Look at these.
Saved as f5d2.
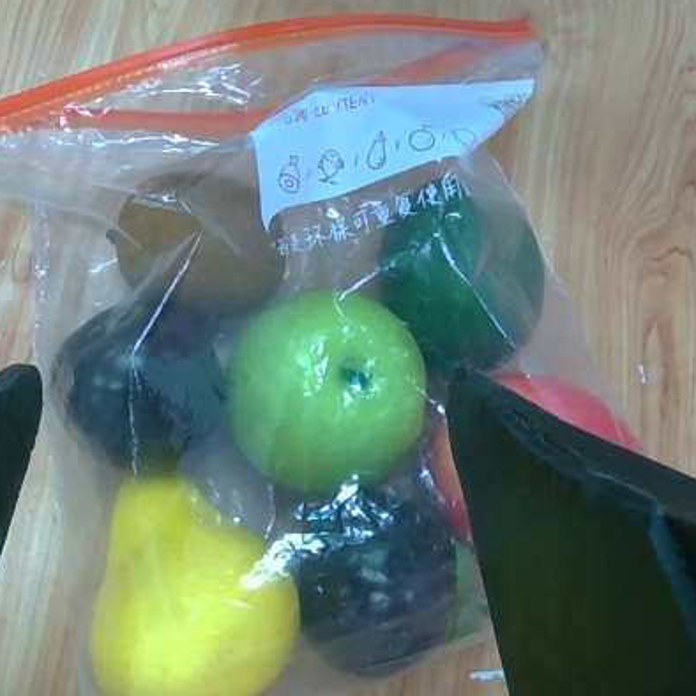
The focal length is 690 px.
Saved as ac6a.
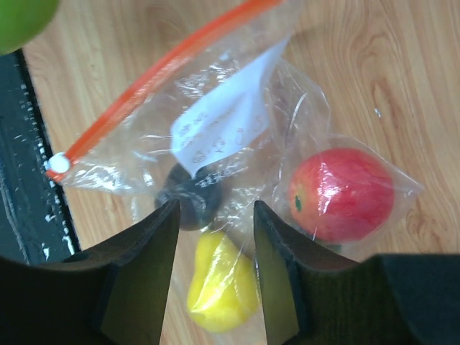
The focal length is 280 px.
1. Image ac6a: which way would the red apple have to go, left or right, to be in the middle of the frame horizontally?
left
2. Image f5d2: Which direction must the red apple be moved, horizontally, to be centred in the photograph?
left
